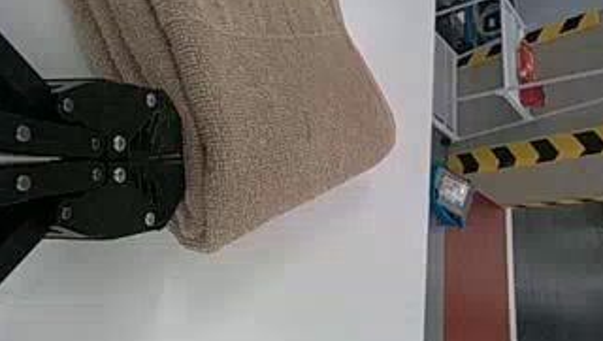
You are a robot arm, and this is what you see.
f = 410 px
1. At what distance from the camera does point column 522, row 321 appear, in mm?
2642 millimetres
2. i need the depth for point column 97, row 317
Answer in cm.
19.8 centimetres
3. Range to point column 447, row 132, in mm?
2084 millimetres
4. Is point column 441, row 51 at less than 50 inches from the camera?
no
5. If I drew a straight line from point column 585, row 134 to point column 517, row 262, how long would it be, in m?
1.333 metres
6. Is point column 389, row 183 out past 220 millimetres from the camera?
yes
